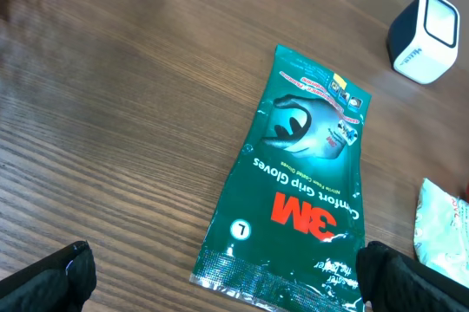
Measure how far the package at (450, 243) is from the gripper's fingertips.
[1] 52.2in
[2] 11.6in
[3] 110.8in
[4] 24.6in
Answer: 2
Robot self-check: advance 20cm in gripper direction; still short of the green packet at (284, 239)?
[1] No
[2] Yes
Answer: 1
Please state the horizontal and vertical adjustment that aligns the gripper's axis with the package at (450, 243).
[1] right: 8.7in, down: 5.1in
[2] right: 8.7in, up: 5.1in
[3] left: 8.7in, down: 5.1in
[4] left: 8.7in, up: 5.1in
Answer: 1
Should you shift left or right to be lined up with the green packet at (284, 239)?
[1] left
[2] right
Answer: 2
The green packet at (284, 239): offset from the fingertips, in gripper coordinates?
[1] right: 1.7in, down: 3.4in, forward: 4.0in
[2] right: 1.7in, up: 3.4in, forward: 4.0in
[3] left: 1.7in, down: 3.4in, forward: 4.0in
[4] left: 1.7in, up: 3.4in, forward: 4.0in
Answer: 1
